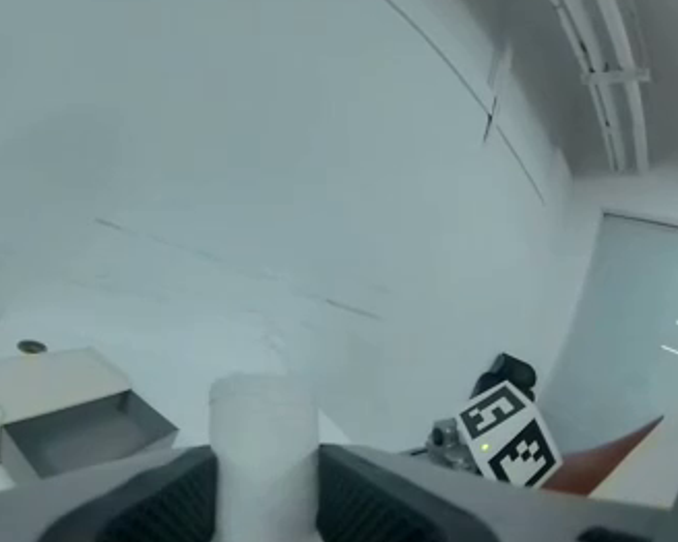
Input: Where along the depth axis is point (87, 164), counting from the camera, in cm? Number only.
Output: 52.0
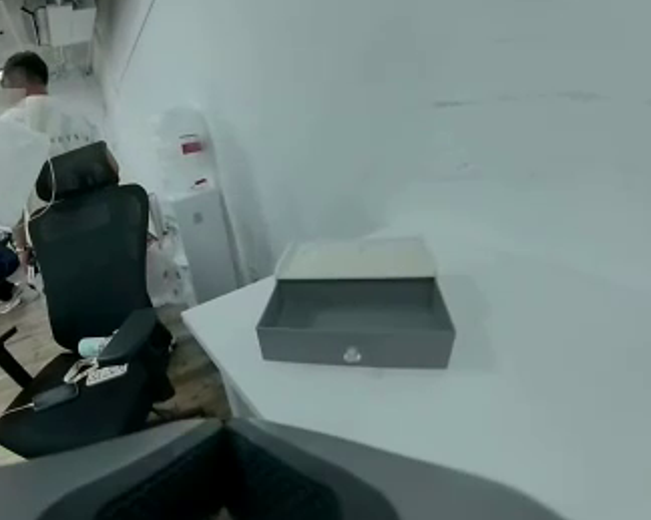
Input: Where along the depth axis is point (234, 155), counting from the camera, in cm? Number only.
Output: 122.2
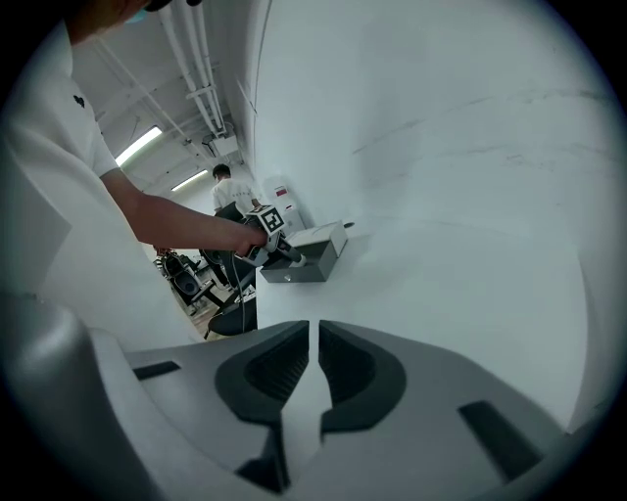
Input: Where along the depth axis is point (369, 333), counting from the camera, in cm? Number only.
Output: 8.1
